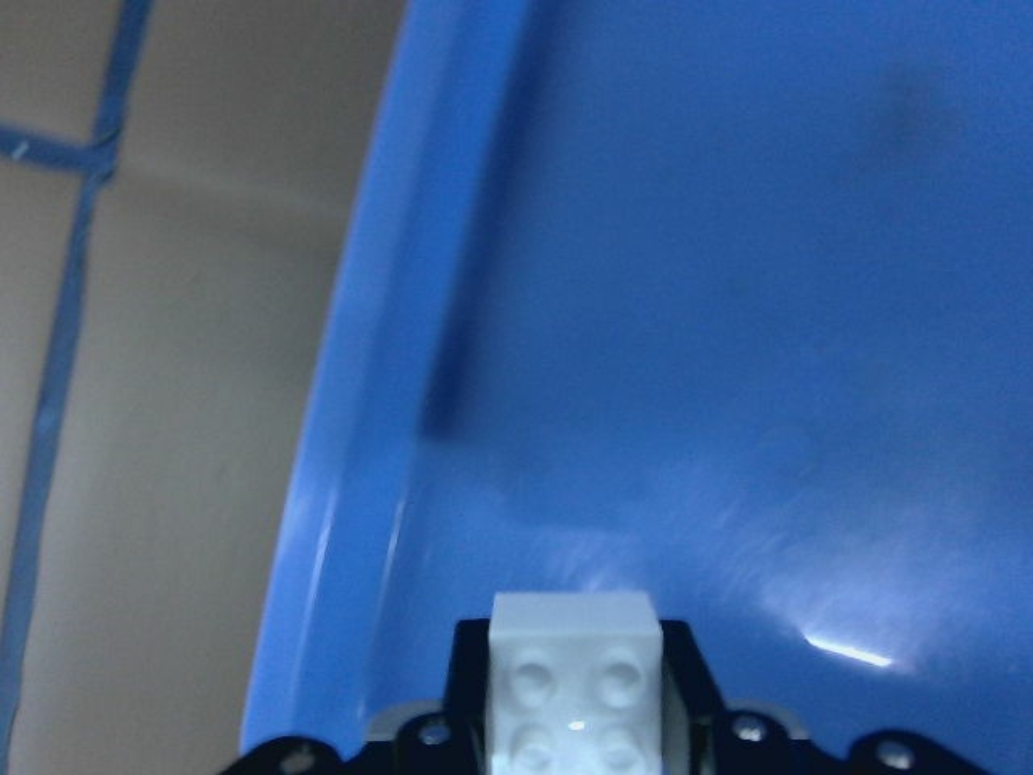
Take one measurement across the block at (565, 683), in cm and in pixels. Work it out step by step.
True span ≈ 3.1 cm
Opposite edges: (489, 683), (660, 683)
Apparent span = 660 - 489 = 171 px
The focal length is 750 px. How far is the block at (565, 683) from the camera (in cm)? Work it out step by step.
Depth = focal length × true span / apparent span = 750 × 3.1 / 171 = 13.6 cm
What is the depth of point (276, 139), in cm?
22.4
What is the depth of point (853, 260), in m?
0.207
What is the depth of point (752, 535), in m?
0.216
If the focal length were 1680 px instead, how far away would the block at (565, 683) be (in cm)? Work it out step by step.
Depth = focal length × true span / apparent span = 1680 × 3.1 / 171 = 30.5 cm
